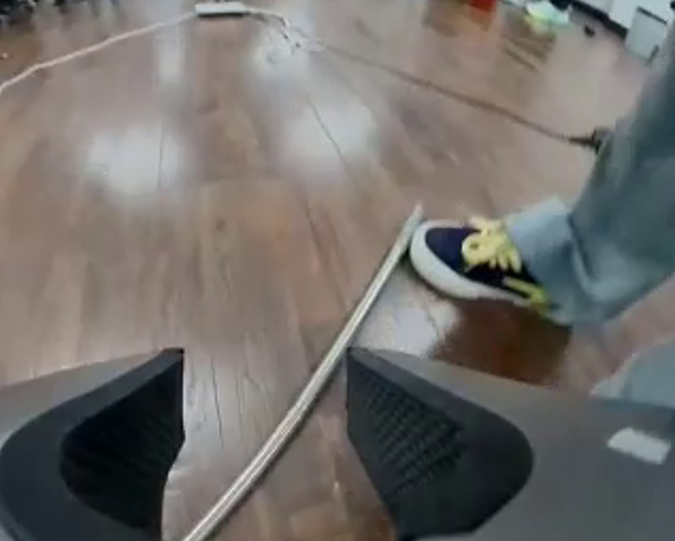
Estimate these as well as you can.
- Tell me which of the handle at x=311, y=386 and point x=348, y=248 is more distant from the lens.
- point x=348, y=248
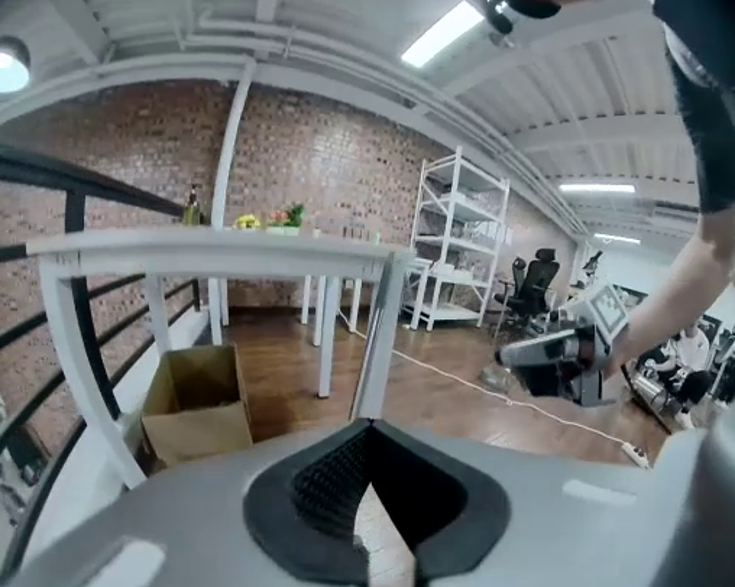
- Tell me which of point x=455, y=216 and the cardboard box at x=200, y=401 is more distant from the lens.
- point x=455, y=216
